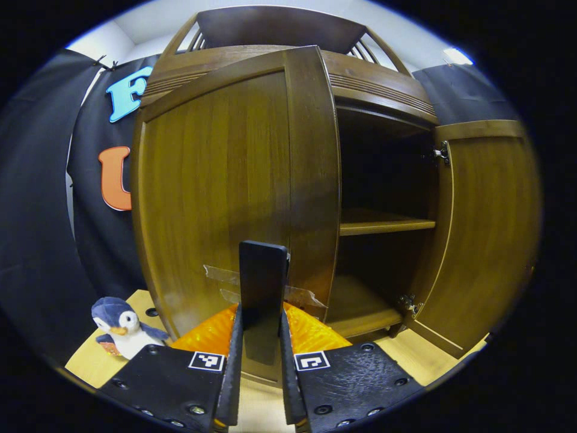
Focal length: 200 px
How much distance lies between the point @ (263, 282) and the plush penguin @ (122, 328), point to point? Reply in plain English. Somewhere around 33.8 cm.
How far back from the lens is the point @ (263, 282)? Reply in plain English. Somewhere near 11.1 cm.
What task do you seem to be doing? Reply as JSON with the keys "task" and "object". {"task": "opening or closing a door", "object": "wooden cabinet"}
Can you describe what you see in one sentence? A gripper with orange parts is in front of a brown wooden cabinet whose right door is open, with a plush penguin to the left and colourful letters on a black curtain behind.
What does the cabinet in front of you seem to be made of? Brown-stained wood
